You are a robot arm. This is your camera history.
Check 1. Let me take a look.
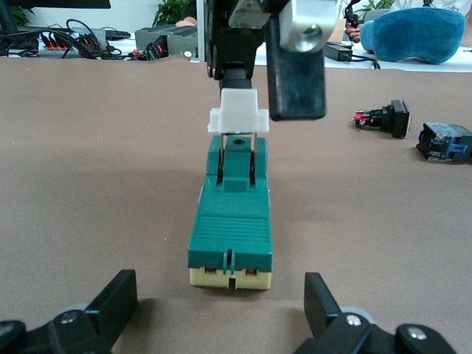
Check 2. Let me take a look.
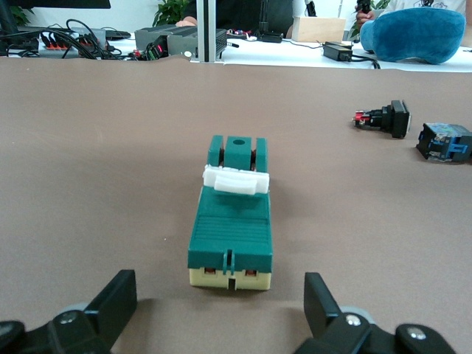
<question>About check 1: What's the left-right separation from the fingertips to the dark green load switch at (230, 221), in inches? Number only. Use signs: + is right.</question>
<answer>+0.2</answer>
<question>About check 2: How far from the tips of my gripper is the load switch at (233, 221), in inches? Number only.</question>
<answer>1.6</answer>
